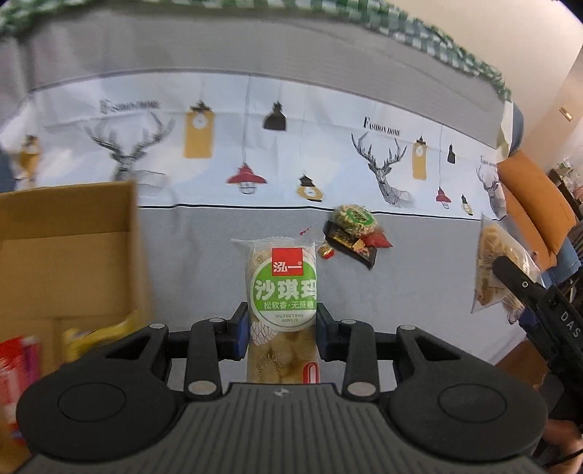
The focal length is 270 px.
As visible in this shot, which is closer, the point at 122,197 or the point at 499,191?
the point at 122,197

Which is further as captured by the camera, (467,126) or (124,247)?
(467,126)

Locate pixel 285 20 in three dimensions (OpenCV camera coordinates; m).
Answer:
(0.004, -0.458, 0.420)

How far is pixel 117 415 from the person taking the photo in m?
0.043

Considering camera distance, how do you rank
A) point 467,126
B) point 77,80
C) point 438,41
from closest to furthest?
point 77,80
point 438,41
point 467,126

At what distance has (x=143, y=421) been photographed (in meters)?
0.043

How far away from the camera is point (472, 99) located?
678mm

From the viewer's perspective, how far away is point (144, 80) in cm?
41.8

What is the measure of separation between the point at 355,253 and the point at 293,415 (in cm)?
48.0

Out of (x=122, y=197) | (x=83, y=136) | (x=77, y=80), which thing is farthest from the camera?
(x=83, y=136)

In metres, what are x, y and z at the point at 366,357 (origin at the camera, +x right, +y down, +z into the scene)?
(0.025, 0.035, 0.074)

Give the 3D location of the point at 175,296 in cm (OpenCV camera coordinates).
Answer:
(-15.6, 7.7, 36.4)

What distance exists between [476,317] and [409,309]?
0.235 meters

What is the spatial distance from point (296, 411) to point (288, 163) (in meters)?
0.572

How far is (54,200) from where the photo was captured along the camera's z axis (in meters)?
0.267

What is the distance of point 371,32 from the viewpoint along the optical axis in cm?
47.5

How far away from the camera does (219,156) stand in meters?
0.538

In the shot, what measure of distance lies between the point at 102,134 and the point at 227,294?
16.62 inches

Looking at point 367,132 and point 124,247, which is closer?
point 124,247

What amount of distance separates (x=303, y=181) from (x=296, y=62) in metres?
0.273

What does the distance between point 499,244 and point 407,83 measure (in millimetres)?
593

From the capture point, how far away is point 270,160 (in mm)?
568

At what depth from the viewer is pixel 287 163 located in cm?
58.1
